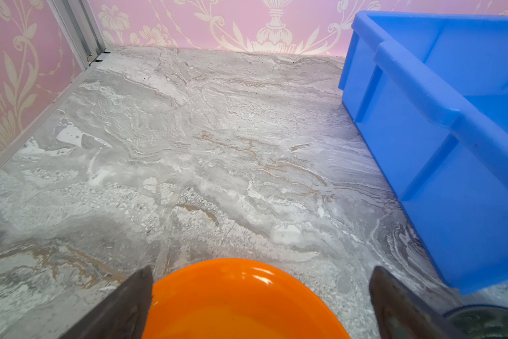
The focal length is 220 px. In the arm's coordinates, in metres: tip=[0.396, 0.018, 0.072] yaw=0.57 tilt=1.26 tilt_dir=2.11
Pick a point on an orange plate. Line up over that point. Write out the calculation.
Orange plate: pixel (237, 311)
Where the gripper would land: (254, 309)
Offset right in the picture ~ -0.010 m
Offset up in the picture ~ -0.001 m
Picture right, in the arm's axes = (cos(yaw), sin(yaw)) = (cos(0.57), sin(0.57)) = (0.842, 0.540)
Picture up, in the arm's axes = (-sin(yaw), cos(yaw)) = (-0.540, 0.842)
Move = offset right * picture right + offset up * picture up = -0.010 * (0.842, 0.540) + (-0.001) * (-0.540, 0.842) = (-0.008, -0.006) m
New position = tip + move = (0.396, 0.018) + (-0.008, -0.006) = (0.388, 0.012) m
Distance to move = sqrt((-0.008)**2 + (-0.006)**2) = 0.010 m
Lined up before the move (within 0.02 m)? 0.010 < 0.02, so yes
